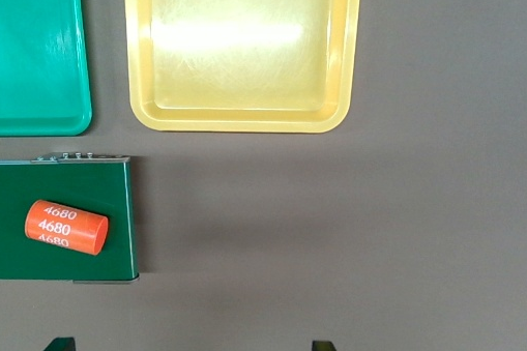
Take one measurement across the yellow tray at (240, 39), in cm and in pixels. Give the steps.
Real size ≈ 26.2 cm
Opposite edges: (128, 43), (354, 43)
Apparent size = 354 - 128 = 226 px
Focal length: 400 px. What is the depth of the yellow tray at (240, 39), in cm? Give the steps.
Depth = focal length · real size / apparent size = 400 · 26.2 / 226 = 46.4 cm
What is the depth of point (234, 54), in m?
0.490
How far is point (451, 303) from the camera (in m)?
0.580
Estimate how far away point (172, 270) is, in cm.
57.5
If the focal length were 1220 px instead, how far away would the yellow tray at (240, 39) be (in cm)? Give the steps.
Depth = focal length · real size / apparent size = 1220 · 26.2 / 226 = 141.4 cm
